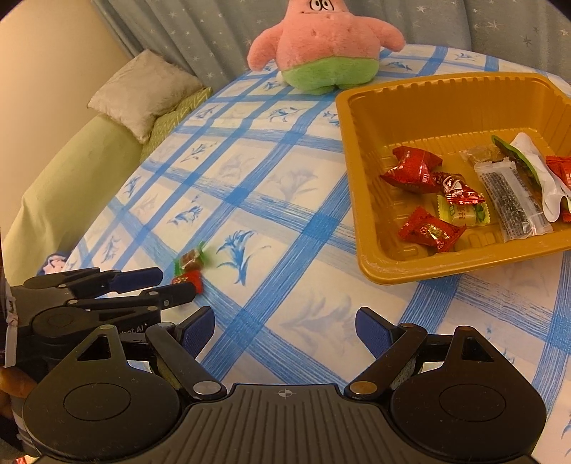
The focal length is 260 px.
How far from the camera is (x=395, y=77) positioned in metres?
0.35

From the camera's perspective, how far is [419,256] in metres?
0.19

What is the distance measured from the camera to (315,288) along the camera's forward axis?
0.21m

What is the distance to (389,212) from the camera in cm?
19.8

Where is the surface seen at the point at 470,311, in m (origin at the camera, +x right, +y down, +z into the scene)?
(0.131, 0.045, 0.151)

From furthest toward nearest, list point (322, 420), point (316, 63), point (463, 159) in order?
1. point (316, 63)
2. point (463, 159)
3. point (322, 420)

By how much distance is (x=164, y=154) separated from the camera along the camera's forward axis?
48.2 cm

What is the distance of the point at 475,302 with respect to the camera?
0.499 ft

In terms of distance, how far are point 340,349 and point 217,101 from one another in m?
0.59

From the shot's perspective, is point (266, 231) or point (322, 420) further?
point (266, 231)

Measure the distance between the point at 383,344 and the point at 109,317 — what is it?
152 mm

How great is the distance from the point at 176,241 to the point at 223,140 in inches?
7.86

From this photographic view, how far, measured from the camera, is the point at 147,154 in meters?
1.00

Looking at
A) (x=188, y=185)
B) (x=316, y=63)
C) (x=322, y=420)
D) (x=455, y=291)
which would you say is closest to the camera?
(x=322, y=420)

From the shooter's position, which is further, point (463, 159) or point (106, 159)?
point (106, 159)

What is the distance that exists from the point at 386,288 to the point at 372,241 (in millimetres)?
63

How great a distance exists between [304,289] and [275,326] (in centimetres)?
3.7

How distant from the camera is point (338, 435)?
4.3 cm

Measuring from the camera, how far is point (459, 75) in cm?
19.1

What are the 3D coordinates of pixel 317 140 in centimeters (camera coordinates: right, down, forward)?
(4.1, -13.3, 31.6)

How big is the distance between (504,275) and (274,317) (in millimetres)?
187

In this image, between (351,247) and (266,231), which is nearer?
(351,247)

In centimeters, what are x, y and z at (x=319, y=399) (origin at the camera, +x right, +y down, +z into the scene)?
(0.8, 3.5, 5.4)
